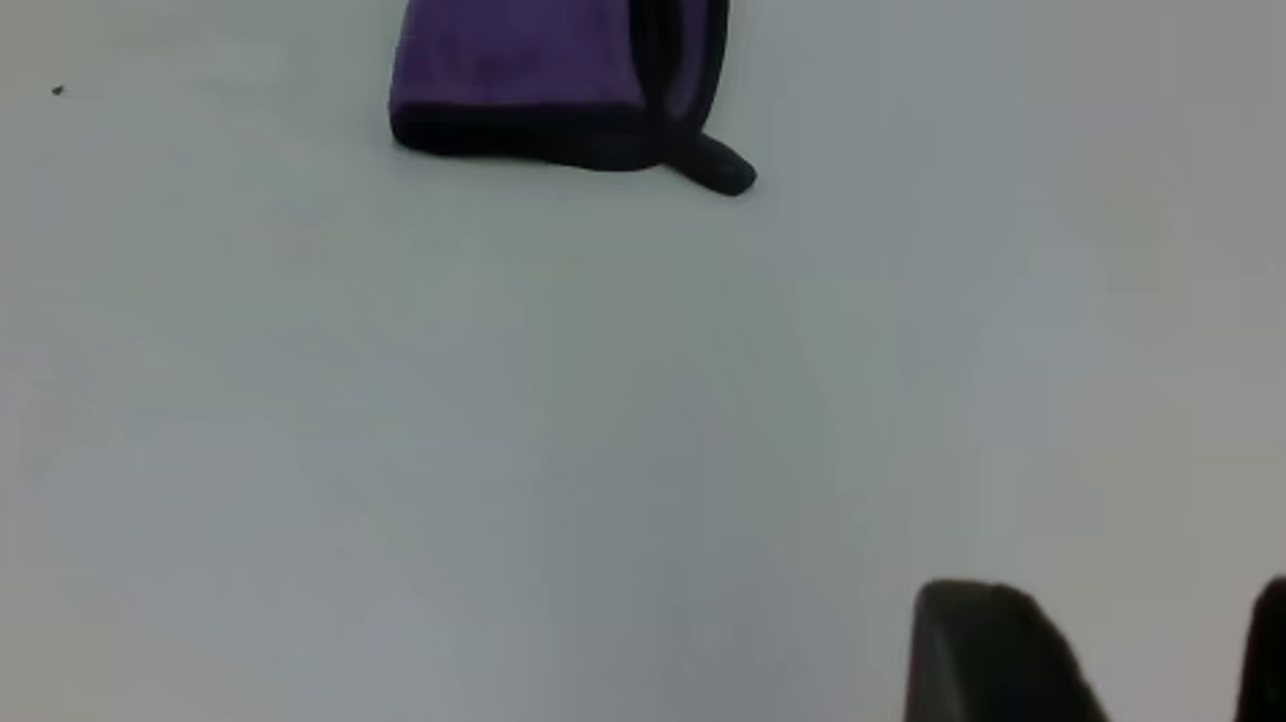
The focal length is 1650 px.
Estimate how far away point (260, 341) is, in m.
0.539
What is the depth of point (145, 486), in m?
0.510
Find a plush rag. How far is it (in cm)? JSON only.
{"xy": [565, 39], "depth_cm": 59.2}
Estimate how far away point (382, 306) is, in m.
0.547
